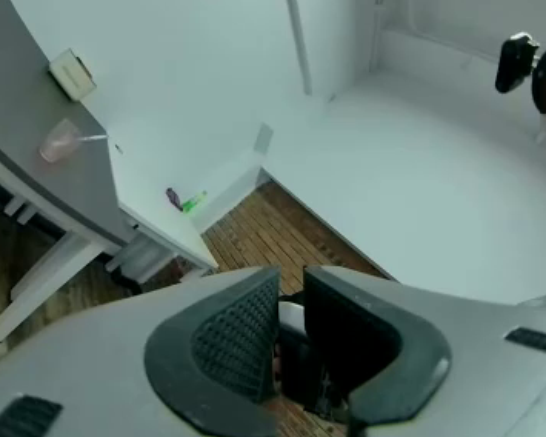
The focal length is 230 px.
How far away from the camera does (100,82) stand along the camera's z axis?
0.78 meters

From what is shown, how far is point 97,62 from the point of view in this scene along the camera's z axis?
28.01 inches

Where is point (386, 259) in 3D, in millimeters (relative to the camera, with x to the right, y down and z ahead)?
(588, 234, 1170)

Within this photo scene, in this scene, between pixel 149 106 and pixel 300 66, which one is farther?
pixel 300 66

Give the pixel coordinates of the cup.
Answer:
[60,143]

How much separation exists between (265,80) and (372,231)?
1.13 m

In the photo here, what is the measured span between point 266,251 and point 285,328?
123.7 cm

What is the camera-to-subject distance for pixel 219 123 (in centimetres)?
131.7

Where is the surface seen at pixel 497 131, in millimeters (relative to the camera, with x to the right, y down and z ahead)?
(1644, -524, 1189)

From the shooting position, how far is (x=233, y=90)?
3.949 ft

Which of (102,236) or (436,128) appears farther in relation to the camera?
(436,128)

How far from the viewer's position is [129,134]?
1.04 meters

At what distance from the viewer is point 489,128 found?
121.8cm

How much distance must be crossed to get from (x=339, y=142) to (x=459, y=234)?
3.171 ft

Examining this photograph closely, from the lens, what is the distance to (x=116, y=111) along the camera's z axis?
0.92 meters

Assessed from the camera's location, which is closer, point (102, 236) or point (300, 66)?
point (102, 236)

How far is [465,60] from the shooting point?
1.15 m

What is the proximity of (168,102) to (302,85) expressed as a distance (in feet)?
3.18
